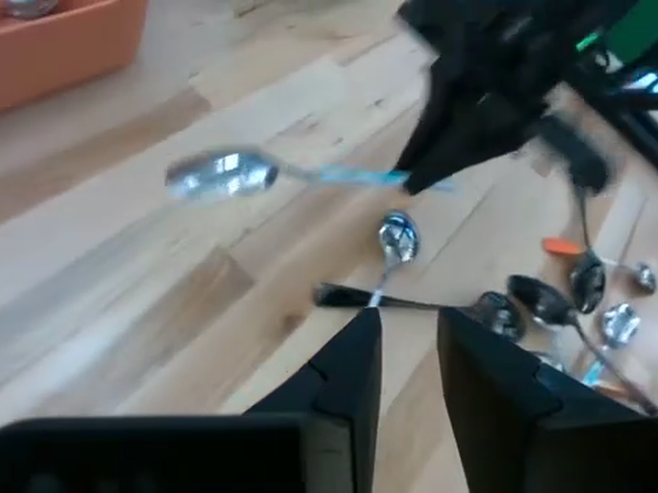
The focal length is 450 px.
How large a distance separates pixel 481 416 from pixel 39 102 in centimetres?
37.0

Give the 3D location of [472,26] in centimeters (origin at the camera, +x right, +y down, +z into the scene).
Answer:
(8.6, -13.2, 26.0)

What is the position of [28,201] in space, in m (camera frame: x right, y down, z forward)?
(-0.191, -0.028, 0.301)

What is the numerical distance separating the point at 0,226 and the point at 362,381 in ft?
0.995

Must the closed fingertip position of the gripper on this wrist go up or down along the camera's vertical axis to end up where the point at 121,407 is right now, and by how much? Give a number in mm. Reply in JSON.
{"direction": "down", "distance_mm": 74}

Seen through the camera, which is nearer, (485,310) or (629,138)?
(485,310)

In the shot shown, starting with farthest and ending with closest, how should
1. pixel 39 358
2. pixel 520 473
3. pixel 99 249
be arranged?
pixel 99 249, pixel 39 358, pixel 520 473

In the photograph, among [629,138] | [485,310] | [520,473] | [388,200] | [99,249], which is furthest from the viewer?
[629,138]

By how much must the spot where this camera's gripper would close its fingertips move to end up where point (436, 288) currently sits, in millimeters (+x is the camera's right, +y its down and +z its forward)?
(74, 16, 273)

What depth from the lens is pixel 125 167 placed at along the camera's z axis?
1.093ft

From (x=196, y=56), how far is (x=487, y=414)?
0.408 metres

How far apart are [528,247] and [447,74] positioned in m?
0.243

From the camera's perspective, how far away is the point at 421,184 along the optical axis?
29.7cm

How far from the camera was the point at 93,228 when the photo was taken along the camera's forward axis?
307mm

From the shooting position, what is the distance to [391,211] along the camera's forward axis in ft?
1.310

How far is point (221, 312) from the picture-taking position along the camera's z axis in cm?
31.1

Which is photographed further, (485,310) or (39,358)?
(485,310)

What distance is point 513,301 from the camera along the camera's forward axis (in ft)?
1.299

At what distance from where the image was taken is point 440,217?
1.371 feet

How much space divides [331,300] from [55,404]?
0.180m

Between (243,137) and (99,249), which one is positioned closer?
(99,249)

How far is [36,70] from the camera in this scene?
11.75 inches

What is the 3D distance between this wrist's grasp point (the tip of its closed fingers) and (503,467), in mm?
46

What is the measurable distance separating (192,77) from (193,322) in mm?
214

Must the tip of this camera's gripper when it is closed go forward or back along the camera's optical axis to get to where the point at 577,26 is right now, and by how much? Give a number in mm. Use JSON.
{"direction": "forward", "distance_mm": 121}

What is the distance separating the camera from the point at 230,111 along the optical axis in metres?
0.386

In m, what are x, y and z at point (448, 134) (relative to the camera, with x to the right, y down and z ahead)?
(0.077, -0.072, 0.280)
